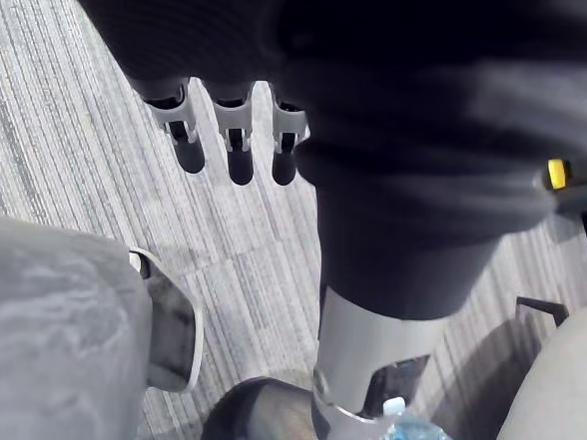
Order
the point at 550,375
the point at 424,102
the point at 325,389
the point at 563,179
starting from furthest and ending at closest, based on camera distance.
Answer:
1. the point at 563,179
2. the point at 550,375
3. the point at 325,389
4. the point at 424,102

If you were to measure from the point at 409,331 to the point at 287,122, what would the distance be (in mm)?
110

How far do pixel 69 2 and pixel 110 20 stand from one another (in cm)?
44.2

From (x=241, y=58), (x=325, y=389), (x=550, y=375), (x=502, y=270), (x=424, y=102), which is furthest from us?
(x=502, y=270)

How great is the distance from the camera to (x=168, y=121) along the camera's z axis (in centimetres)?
14.4

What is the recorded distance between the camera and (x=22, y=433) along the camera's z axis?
9.4cm

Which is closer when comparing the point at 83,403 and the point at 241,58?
the point at 241,58

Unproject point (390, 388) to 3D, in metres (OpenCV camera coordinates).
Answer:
(0.029, 0.051, 0.089)

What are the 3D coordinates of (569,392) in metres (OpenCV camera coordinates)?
(0.437, 0.273, 0.458)

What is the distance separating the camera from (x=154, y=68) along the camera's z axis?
89mm

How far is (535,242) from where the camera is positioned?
0.869 m

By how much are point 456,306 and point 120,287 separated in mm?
139

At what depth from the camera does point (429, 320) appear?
0.245 ft

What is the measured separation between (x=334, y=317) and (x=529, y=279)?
1002mm

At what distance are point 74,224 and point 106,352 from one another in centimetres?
28.6

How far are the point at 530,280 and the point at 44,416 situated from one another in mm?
1055

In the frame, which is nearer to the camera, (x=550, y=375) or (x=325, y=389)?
(x=325, y=389)

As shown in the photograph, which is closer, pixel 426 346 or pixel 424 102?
pixel 424 102

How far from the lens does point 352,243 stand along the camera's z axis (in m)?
0.069

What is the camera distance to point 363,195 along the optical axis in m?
0.060

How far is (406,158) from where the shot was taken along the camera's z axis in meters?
0.055

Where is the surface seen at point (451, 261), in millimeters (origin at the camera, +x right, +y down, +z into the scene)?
(34, 9, 64)

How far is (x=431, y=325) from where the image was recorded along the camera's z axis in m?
0.077
